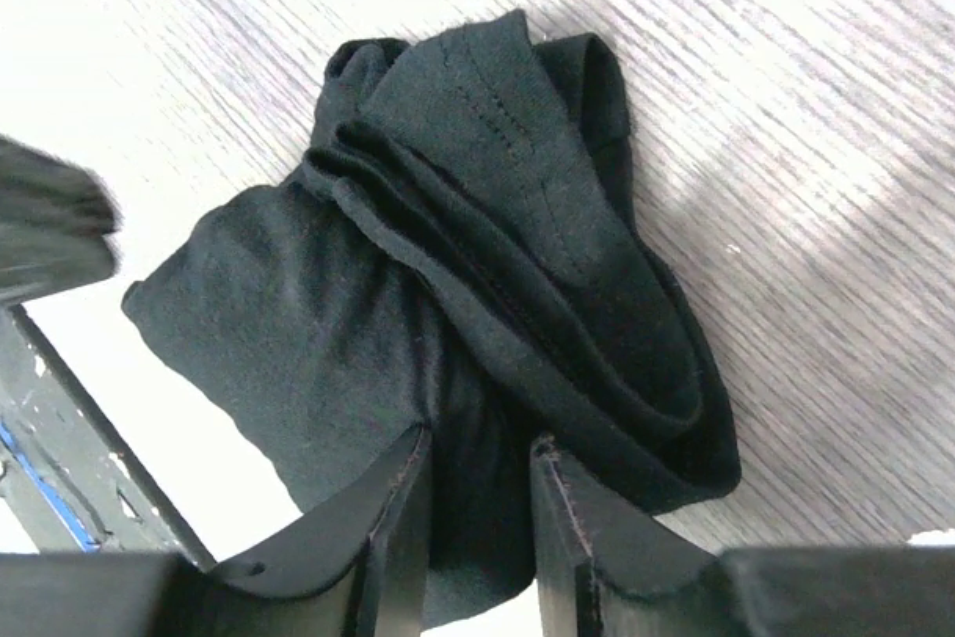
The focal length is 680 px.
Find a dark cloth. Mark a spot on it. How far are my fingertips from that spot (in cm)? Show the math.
Where the fingertips would meet: at (479, 442), depth ≈ 14.9 cm
Dark cloth: at (430, 287), depth ≈ 13.1 cm
Ahead = object depth - fingertip depth = 13.1 - 14.9 = -1.8 cm
Right of the fingertips ≈ -0.9 cm
Down from the fingertips ≈ -3.2 cm
Straight-line distance = sqrt(ahead^2 + right^2 + down^2) = sqrt((-1.8)^2 + (-0.9)^2 + (-3.2)^2) = 3.8 cm
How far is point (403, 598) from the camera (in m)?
0.096
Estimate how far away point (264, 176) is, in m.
0.179
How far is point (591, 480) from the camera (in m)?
0.109
